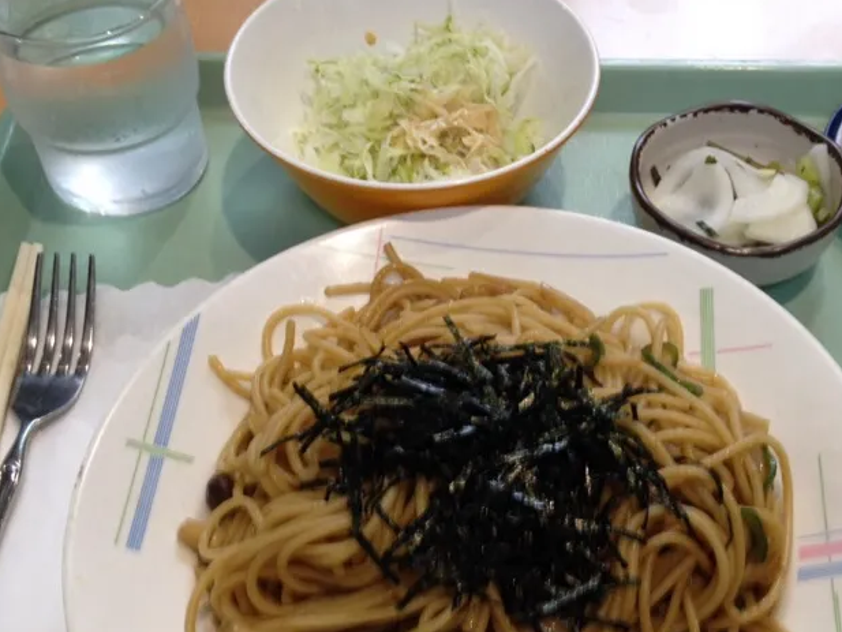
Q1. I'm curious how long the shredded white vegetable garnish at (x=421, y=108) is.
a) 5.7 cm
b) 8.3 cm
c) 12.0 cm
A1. b

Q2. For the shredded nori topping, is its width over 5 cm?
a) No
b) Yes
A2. b

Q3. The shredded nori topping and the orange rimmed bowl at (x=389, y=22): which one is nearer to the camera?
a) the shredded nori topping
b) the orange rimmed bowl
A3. a

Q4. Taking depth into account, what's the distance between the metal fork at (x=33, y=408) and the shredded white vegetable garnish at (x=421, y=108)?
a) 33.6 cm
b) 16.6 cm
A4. b

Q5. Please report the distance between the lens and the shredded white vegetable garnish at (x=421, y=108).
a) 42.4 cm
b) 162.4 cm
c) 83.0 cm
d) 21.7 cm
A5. a

